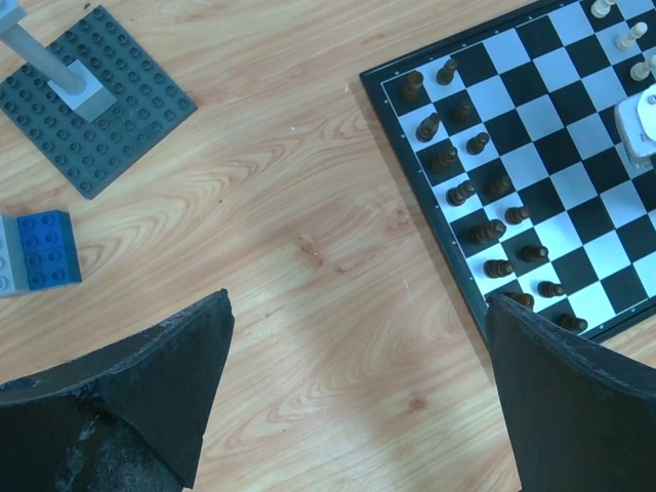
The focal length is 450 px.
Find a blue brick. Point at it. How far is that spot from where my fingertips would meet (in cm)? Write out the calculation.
Where the fingertips would meet: pixel (358, 302), depth ~ 14.9 cm
Blue brick: pixel (45, 228), depth ~ 37.2 cm
Forward = object depth - fingertip depth = 37.2 - 14.9 = 22.3 cm
Right of the fingertips ~ -26.7 cm
Down from the fingertips ~ -3.6 cm
Distance = sqrt(forward**2 + right**2 + down**2) = sqrt(22.3**2 + (-26.7)**2 + (-3.6)**2) = 35.0 cm
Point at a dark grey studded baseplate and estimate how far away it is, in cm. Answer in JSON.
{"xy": [93, 149], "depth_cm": 39.1}
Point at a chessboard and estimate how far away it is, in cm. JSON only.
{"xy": [494, 101], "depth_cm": 41.2}
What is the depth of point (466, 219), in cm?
40.1
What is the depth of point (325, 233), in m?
0.411
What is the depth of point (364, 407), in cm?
40.1
